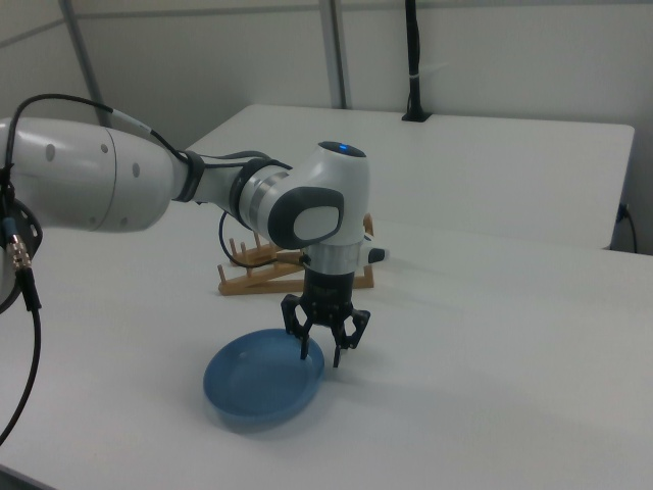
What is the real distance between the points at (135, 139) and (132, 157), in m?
0.031
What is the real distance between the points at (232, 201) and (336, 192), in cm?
14.3
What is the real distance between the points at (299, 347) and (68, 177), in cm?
50.6
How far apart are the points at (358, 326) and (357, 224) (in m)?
0.168
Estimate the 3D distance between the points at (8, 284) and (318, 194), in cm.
38.5
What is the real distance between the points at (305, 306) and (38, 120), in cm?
48.3
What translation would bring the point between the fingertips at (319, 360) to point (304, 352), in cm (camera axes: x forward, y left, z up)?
-0.8, 2.4, 1.5
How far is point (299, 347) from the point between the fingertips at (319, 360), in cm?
4.0
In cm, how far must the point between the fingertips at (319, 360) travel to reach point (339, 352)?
4.3
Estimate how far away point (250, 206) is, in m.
0.803
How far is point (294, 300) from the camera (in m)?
0.957
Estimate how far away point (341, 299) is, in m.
0.910
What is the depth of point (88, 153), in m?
0.593
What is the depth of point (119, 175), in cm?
60.8
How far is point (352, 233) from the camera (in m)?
0.863
